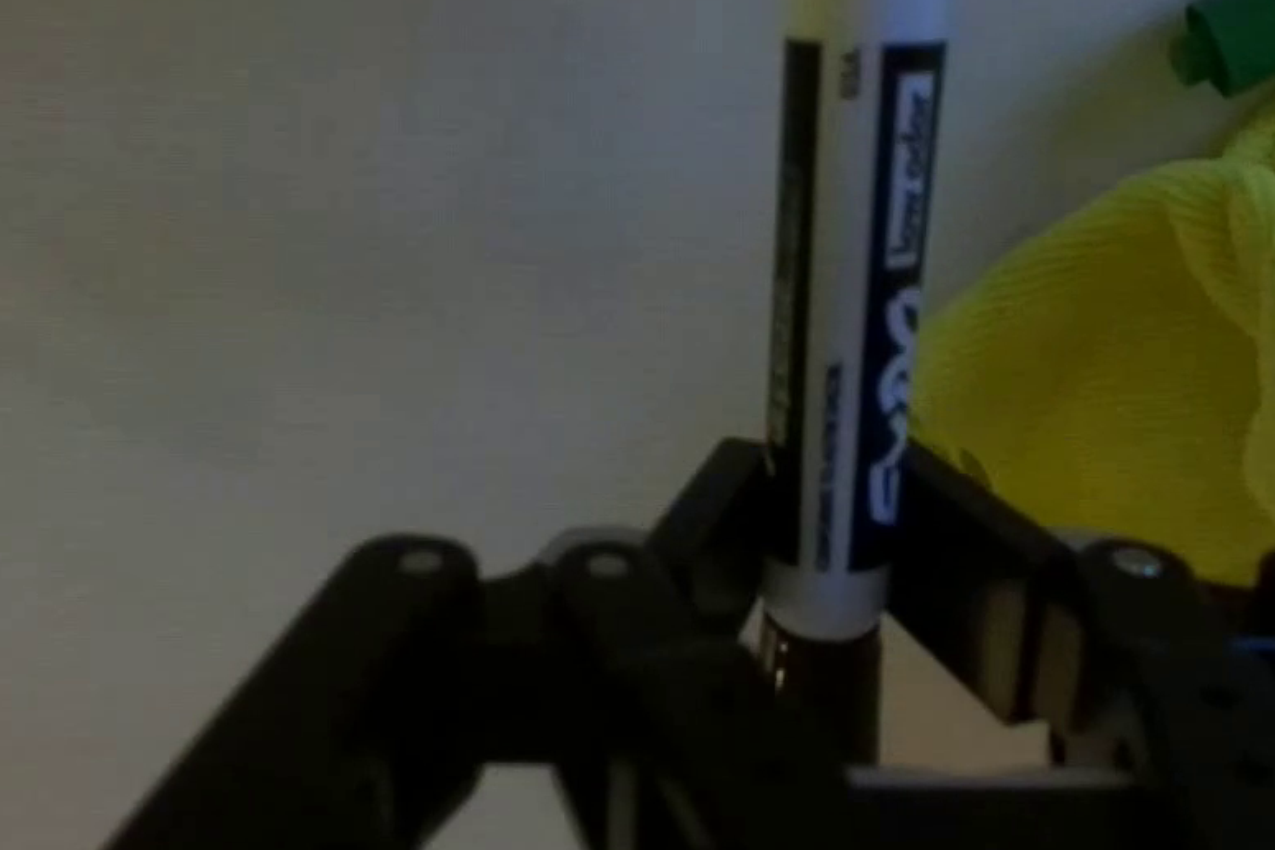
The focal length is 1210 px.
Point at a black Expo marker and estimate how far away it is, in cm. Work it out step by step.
Position in the image: (864, 214)
Endpoints: (773, 300), (918, 313)
Apparent size = sqrt((918 - 773)**2 + (313 - 300)**2) = 146 px
Actual size ~ 1.6 cm
Distance = focal length * actual size / apparent size = 1210 * 1.6 / 146 = 13.3 cm
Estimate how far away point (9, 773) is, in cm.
36.0
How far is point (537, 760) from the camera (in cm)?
12.2
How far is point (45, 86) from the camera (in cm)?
22.4
